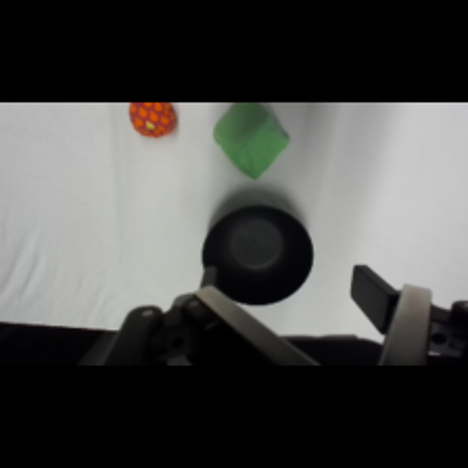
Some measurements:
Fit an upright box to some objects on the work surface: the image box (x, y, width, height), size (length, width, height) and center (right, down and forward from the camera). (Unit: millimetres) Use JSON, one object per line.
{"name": "green cube", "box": [213, 102, 77, 78], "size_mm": [98, 81, 46], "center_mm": [25, -142, 378]}
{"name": "black bowl", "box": [203, 207, 110, 98], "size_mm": [170, 164, 55], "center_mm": [43, 34, 437]}

